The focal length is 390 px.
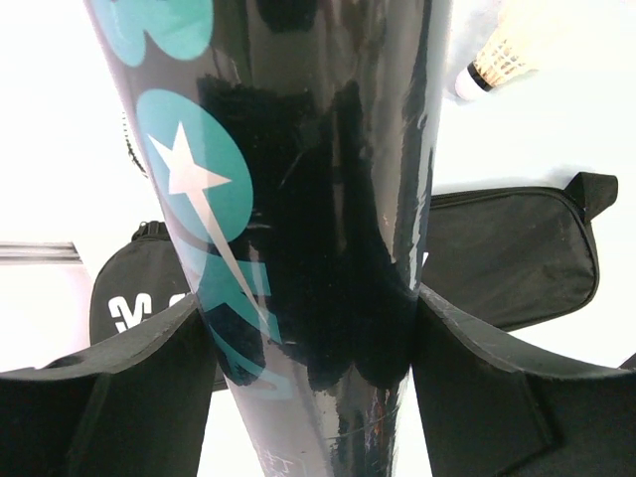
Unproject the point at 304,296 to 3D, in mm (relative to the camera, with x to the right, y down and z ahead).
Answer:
(-3, 11, 81)

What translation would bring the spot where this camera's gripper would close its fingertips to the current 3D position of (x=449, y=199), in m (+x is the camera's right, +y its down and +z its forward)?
(0.107, -0.052, 0.168)

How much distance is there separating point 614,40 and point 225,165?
1.067 ft

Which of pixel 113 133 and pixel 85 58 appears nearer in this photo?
pixel 85 58

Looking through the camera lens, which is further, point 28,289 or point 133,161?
point 28,289

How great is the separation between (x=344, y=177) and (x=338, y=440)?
0.277 ft

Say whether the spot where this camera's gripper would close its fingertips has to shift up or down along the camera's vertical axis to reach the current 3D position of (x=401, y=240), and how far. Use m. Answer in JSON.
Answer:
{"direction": "up", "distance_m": 0.018}

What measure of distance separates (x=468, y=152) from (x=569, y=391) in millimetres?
312

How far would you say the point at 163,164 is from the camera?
0.240ft

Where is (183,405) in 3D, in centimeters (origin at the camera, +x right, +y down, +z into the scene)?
(-2.4, 2.8, 6.6)

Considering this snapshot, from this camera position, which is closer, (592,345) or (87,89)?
(592,345)

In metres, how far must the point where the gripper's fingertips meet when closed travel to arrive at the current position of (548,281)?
0.20

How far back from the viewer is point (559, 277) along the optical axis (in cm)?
26.6

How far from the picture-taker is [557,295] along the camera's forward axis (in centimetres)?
26.8

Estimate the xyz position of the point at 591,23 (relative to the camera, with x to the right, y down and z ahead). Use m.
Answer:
(0.194, -0.157, 0.276)

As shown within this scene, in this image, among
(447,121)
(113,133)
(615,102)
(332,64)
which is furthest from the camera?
(113,133)

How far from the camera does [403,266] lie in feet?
0.29

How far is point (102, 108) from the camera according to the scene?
2.076 feet

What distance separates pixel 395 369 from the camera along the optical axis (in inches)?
4.23

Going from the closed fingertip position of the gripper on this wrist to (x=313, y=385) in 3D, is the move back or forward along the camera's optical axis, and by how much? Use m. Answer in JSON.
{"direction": "back", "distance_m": 0.051}

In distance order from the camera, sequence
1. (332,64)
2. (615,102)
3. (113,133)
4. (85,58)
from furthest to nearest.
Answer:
1. (113,133)
2. (85,58)
3. (615,102)
4. (332,64)

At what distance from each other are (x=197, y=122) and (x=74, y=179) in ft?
2.45

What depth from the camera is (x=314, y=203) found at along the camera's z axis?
69 millimetres

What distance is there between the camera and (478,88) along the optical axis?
0.30 meters

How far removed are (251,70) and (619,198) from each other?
0.30 m

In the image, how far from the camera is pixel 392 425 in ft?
0.40

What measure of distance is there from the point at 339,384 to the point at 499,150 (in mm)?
273
